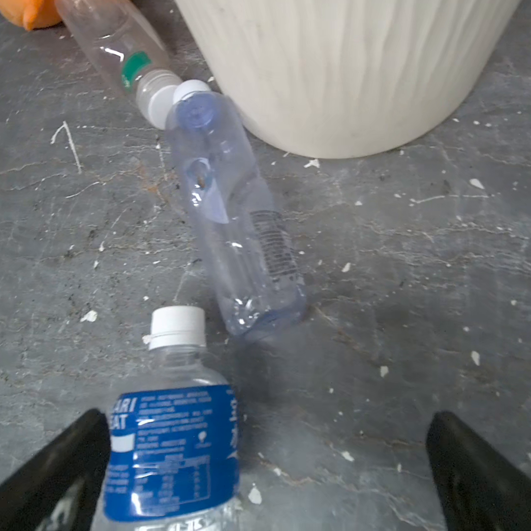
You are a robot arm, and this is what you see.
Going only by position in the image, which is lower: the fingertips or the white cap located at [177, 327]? The fingertips.
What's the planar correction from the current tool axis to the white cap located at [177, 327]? Left by 1.9 in / down by 1.4 in.
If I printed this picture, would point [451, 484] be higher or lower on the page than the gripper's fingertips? Lower.
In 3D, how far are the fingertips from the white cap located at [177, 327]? 3.9 in.
